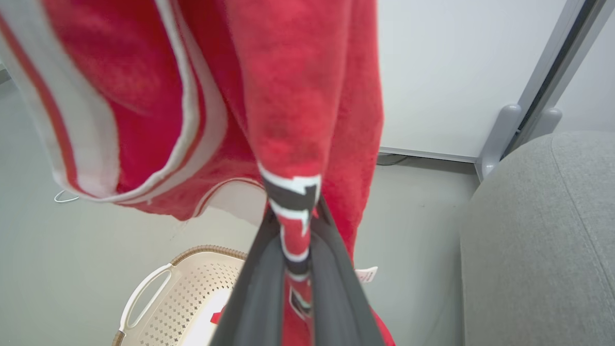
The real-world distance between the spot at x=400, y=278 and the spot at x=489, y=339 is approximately 25.7 centimeters.
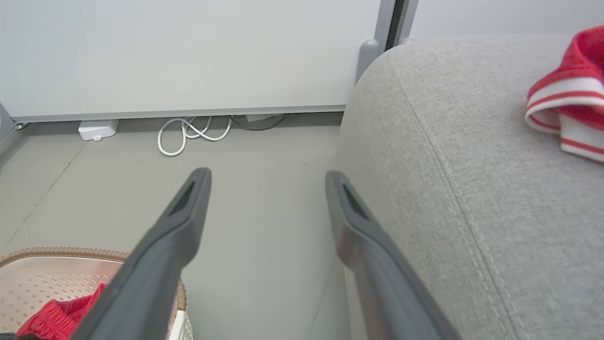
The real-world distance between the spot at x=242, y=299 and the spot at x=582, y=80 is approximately 47.2 centimeters.
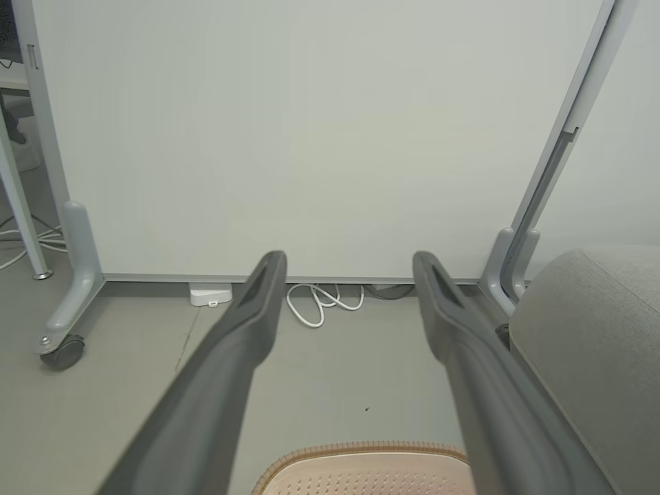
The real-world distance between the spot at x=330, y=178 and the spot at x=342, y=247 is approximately 17.3 centimeters.
